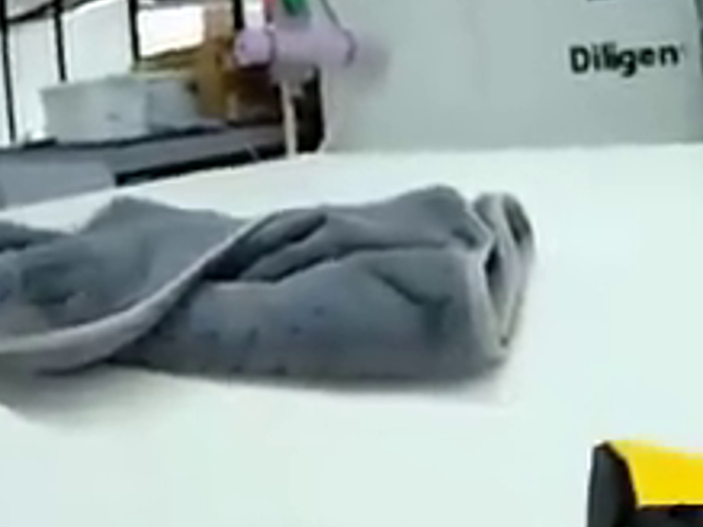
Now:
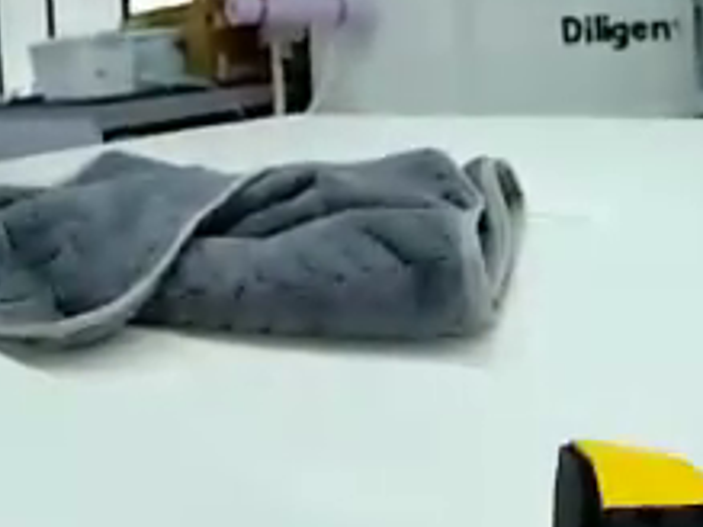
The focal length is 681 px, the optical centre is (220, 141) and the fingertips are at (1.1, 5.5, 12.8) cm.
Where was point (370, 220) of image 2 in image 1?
[379, 261]
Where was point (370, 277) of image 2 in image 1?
[379, 318]
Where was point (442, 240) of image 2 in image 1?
[450, 281]
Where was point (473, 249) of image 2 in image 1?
[480, 288]
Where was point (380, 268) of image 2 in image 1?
[389, 309]
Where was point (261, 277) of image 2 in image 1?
[272, 321]
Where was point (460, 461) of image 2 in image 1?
[473, 494]
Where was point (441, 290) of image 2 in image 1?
[449, 330]
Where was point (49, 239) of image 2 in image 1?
[63, 281]
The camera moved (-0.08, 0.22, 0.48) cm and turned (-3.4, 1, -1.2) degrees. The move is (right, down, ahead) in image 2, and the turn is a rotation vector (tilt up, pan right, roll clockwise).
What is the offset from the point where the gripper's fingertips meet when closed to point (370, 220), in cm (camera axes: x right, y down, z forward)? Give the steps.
In image 1: (379, 261)
Lens distortion: small
Corrected for the turn = (379, 261) rotated by (3.4, -1, 1.2) degrees = (363, 222)
Parallax in x = 363 - 370 = -7 px, too small to triangulate
Depth ~ 24.9 cm
Right of the camera = (x - centre x) * depth / focal length = (370 - 220) * 24.9 / 681 = 5.5 cm
Down from the camera = (y - centre y) * depth / focal length = (220 - 141) * 24.9 / 681 = 2.9 cm
From the fingertips = (right, down, depth) - fingertips = (5.5, 2.9, 24.9) - (1.1, 5.5, 12.8) = (4.4, -2.6, 12.1) cm
If I closed now, would that point be between the fingertips? no
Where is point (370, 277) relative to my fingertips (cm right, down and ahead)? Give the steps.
In image 1: (379, 318)
Lens distortion: small
Corrected for the turn = (379, 318) rotated by (3.4, -1, 1.2) degrees = (361, 278)
Parallax in x = 361 - 370 = -9 px, too small to triangulate
Depth ~ 24.2 cm
Right of the camera ~ 5.5 cm
Down from the camera ~ 5.0 cm
From the fingertips = (right, down, depth) - fingertips = (5.5, 5.0, 24.2) - (1.1, 5.5, 12.8) = (4.4, -0.5, 11.4) cm
If I closed now, would that point be between the fingertips? no
